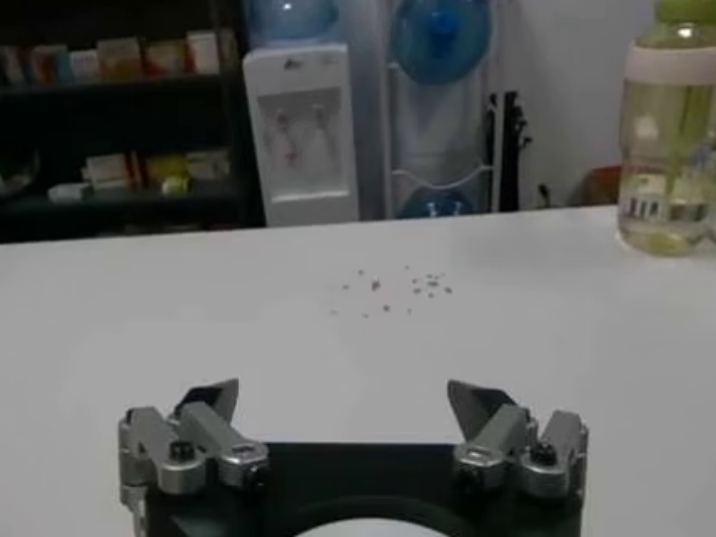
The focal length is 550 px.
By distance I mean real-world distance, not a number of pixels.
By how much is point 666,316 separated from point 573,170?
1692 millimetres

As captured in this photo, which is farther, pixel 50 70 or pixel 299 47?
pixel 50 70

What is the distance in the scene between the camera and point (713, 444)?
0.354m

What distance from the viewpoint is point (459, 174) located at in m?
2.038

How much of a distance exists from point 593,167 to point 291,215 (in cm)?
111.4

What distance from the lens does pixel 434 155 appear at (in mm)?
2014

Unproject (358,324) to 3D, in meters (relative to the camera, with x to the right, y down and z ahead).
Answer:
(-0.001, 0.050, 0.492)

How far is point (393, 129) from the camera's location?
1.970 m

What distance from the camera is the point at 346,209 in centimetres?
171.5

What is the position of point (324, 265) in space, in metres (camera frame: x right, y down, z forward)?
(-0.037, -0.003, 0.588)

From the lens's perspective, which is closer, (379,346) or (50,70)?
(379,346)

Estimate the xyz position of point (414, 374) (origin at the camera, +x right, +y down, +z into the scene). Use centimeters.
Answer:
(4.3, 8.2, 42.9)

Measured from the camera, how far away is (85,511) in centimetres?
33.0

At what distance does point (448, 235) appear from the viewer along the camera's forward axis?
0.627 metres

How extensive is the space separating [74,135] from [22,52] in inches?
12.38

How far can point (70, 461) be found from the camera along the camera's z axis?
14.41 inches

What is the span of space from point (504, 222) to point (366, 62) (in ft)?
4.523

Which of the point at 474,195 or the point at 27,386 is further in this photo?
the point at 474,195

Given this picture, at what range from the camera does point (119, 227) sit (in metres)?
2.013

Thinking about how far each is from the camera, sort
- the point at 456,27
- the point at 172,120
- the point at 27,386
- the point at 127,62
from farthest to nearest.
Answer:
the point at 172,120
the point at 127,62
the point at 456,27
the point at 27,386

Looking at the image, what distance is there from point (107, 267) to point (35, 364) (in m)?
0.175

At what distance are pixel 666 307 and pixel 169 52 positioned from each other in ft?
5.604

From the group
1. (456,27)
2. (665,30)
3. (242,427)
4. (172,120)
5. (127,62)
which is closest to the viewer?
(242,427)
